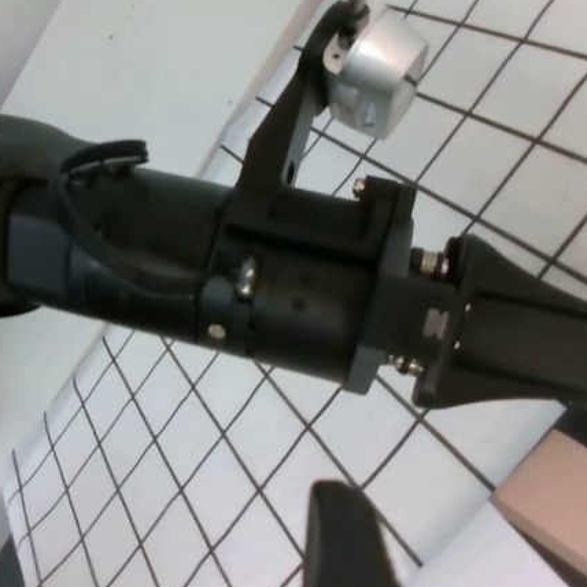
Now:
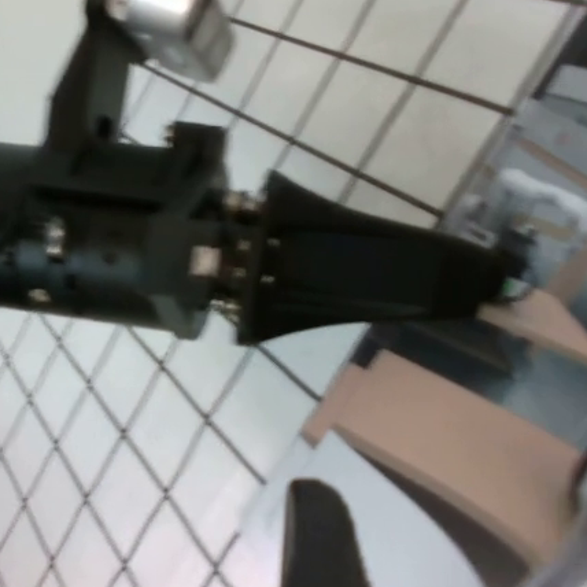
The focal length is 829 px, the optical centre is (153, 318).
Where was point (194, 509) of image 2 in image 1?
hidden
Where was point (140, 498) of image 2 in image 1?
[274, 560]
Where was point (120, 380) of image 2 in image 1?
[259, 435]
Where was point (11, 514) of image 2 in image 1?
[125, 552]
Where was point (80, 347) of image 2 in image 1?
[216, 395]
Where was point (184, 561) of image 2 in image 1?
out of view
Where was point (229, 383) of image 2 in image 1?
[388, 457]
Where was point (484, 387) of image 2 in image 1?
out of view
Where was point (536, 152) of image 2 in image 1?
out of view
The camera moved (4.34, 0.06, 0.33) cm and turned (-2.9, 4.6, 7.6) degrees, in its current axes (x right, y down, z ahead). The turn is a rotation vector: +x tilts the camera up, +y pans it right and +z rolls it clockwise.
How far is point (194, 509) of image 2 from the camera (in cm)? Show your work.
Same point in image 1: hidden, so can't triangulate
Depth by eye ≈ 35.5 cm
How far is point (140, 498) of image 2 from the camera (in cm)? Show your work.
Same point in image 1: (274, 560)
Lens distortion: small
Without the rotation = (274, 560) rotated by (2.9, -4.6, -7.6) degrees = (233, 500)
Shift in x = 233 - 140 = 93 px
Pixels from centre = 233 - 153 = 80 px
Depth = (focal length × move right - pixels from centre × move ahead) / shift = (829 × 4.34 - 80 × 0.33) / 93 = (3597.86 - 26.4) / 93 = 3571.46 / 93 = 38.4 cm
